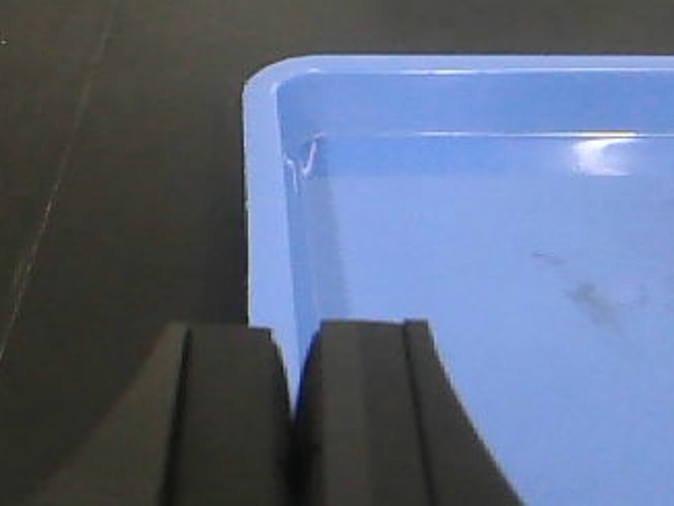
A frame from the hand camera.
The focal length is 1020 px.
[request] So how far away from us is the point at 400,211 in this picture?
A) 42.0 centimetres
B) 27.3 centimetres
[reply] A) 42.0 centimetres
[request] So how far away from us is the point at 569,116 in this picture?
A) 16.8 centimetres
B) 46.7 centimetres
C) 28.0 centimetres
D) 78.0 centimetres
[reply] B) 46.7 centimetres
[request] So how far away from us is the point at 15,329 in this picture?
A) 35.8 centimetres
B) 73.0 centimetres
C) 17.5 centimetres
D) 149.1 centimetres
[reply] A) 35.8 centimetres
